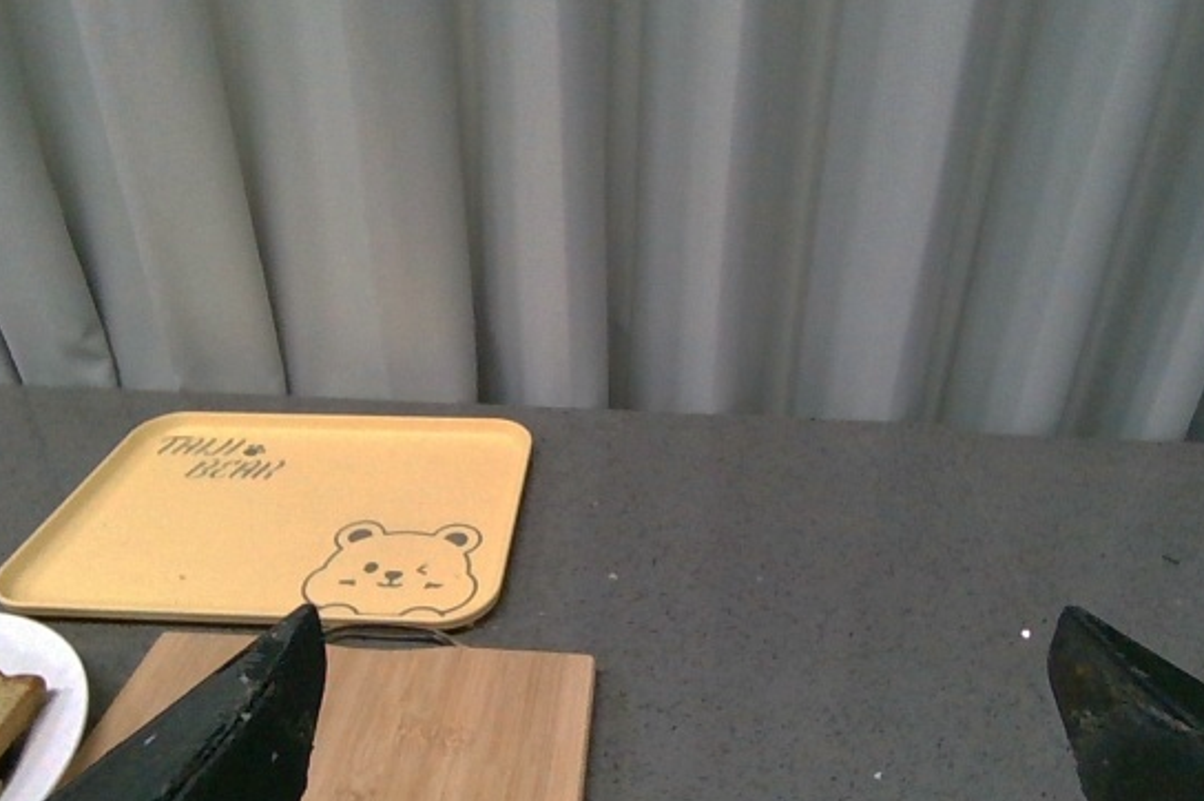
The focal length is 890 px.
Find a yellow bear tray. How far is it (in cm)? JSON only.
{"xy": [266, 521], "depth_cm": 59.2}
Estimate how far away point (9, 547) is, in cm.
57.6
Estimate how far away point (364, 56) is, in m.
0.58
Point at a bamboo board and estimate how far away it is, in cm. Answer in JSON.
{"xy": [443, 777], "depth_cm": 39.8}
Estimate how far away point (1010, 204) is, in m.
0.66
